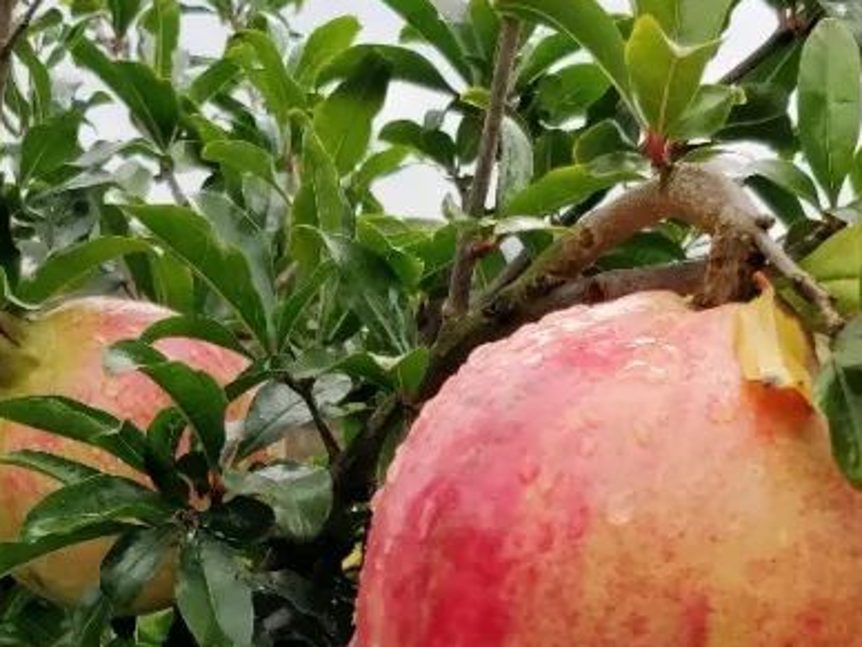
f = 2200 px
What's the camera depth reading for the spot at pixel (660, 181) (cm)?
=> 34.1
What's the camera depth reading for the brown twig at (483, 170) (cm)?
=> 41.4
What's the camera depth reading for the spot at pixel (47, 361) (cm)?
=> 48.8
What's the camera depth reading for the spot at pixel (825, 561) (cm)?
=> 31.4
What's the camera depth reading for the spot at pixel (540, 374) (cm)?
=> 32.5
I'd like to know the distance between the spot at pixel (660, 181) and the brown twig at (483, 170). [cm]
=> 7.8
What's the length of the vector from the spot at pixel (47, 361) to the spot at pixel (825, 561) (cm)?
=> 22.5
